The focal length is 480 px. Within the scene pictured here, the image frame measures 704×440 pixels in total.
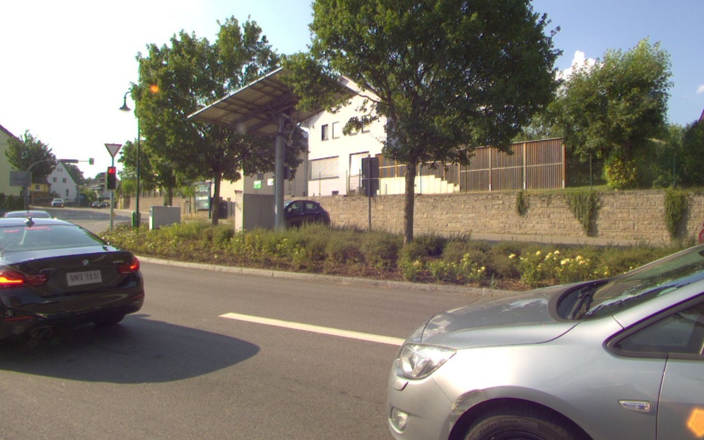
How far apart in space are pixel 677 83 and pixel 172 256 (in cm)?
2134

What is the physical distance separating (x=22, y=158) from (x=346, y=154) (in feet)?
126

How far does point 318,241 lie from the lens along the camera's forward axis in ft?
38.4

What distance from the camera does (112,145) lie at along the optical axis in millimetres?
24533

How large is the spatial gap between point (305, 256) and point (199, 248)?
455 centimetres

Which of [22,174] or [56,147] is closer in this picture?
[22,174]

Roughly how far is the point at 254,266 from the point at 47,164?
5306cm

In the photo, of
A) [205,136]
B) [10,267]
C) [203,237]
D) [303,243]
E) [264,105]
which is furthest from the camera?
[205,136]

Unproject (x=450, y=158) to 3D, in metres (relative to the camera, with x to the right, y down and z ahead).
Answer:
(2.54, -1.52, 12.34)

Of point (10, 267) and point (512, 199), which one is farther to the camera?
point (512, 199)

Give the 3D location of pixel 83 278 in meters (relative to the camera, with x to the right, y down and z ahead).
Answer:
(-2.89, 0.60, 5.16)

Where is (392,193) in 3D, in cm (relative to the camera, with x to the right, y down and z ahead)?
(281, -178, 3341)

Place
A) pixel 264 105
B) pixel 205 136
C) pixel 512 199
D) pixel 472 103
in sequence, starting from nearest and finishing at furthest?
pixel 472 103 < pixel 264 105 < pixel 205 136 < pixel 512 199

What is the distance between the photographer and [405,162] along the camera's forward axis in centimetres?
1066

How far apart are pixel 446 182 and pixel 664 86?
40.1ft

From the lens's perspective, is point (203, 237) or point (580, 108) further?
point (580, 108)

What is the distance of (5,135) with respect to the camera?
60522mm

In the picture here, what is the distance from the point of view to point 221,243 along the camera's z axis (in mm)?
14850

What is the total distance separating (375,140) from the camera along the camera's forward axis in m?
37.9

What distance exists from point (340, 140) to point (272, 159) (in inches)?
902

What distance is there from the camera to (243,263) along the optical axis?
1165 cm

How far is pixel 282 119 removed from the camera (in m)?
15.1

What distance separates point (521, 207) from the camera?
23354 millimetres
